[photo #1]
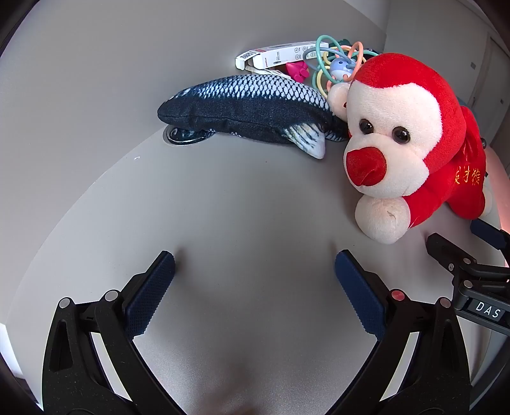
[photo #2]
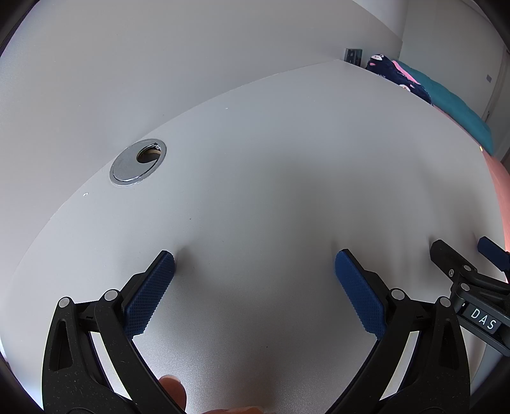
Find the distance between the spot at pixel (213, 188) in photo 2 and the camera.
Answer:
14.5 centimeters
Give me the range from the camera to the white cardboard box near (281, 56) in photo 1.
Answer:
21.8 centimeters
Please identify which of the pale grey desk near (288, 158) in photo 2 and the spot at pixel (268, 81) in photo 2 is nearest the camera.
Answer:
The pale grey desk near (288, 158) in photo 2
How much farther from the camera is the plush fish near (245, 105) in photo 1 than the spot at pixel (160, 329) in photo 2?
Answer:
5.8 centimeters
